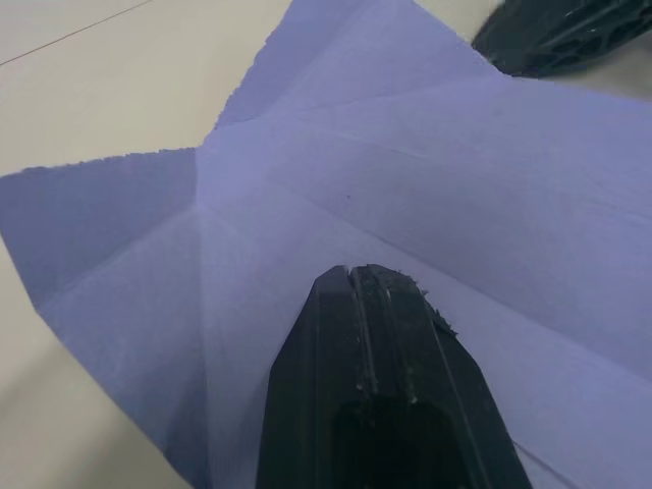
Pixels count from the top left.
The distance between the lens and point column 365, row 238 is 4 inches.
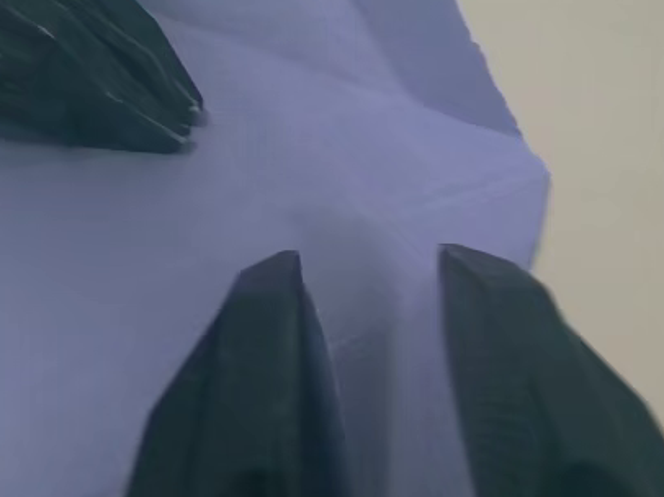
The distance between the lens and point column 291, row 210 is 4 inches.
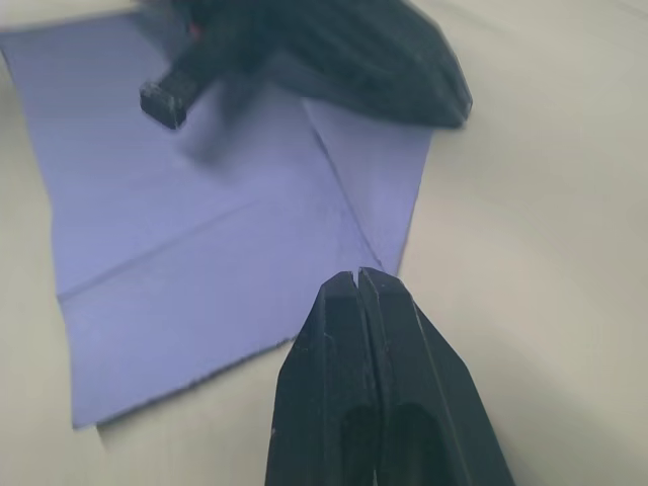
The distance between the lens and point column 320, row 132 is 5 inches.
